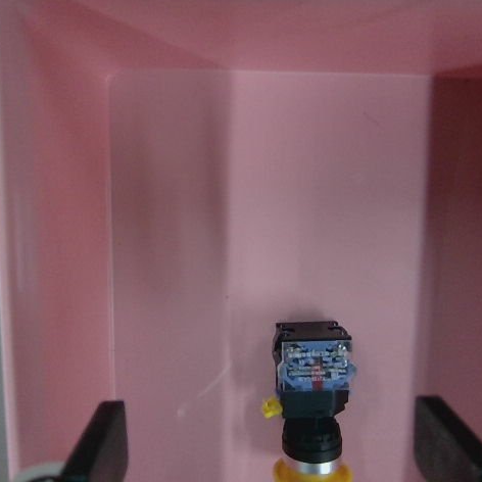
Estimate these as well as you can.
Is the fingertip distance to the button at x=314, y=395 shorter than 100 millimetres?
1. Yes
2. No

1

